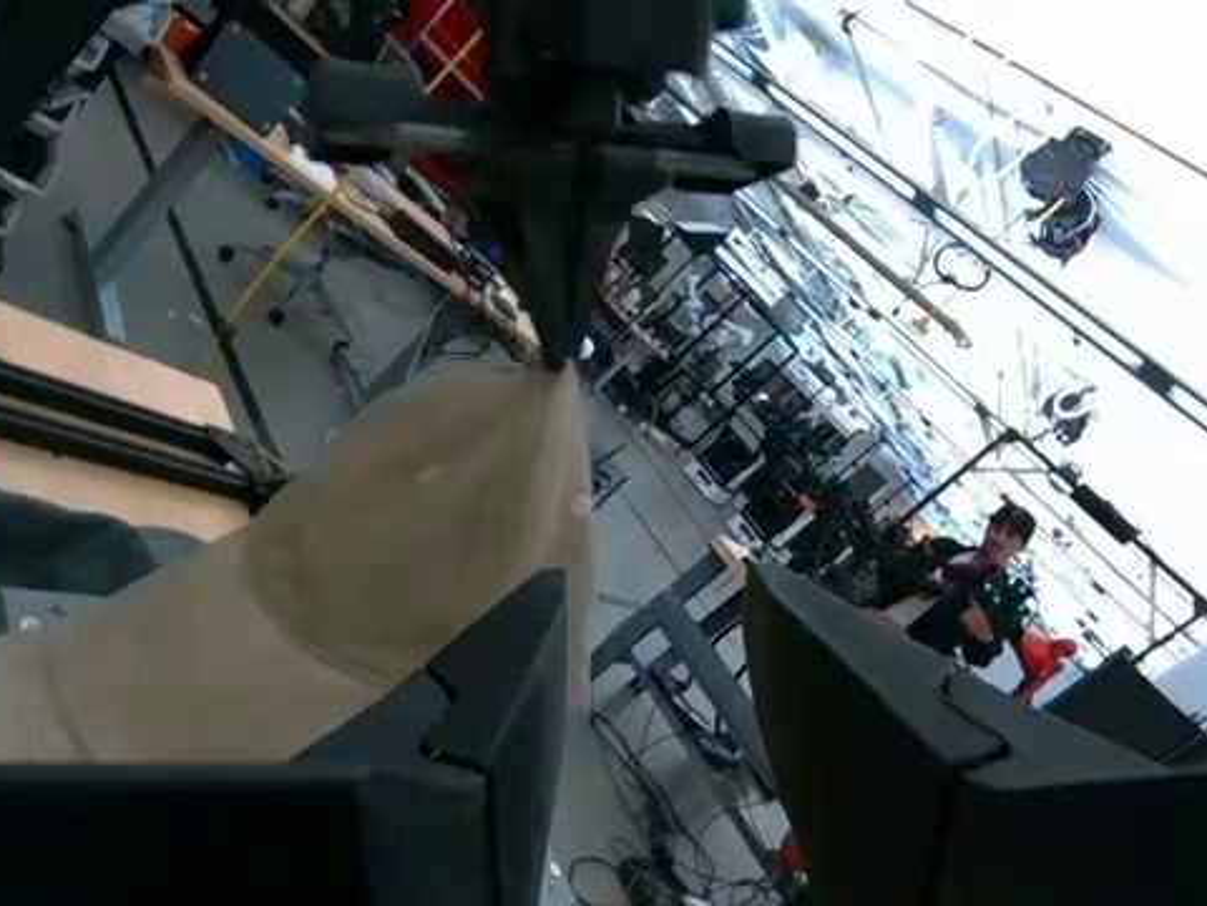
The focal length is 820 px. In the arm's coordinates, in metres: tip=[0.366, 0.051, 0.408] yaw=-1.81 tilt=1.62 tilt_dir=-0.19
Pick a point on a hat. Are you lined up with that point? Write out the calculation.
Hat: at (71, 695)
Spot straight below the gripper: below the picture
Offset right in the picture ≈ -0.065 m
Offset up in the picture ≈ 0.171 m
Picture right, in the arm's axes = (cos(yaw), sin(yaw)) = (cos(-1.81), sin(-1.81)) = (-0.237, -0.972)
Picture up, in the arm's axes = (-sin(yaw), cos(yaw)) = (0.972, -0.237)
Move = offset right × picture right + offset up × picture up = -0.065 × (-0.237, -0.972) + 0.171 × (0.972, -0.237) = (0.182, 0.023) m
New position = tip + move = (0.366, 0.051) + (0.182, 0.023) = (0.548, 0.074) m
Distance to move = √(0.182² + 0.023²) = 0.183 m
Lined up (within 0.02 m)? 0.183 ≥ 0.02, so no
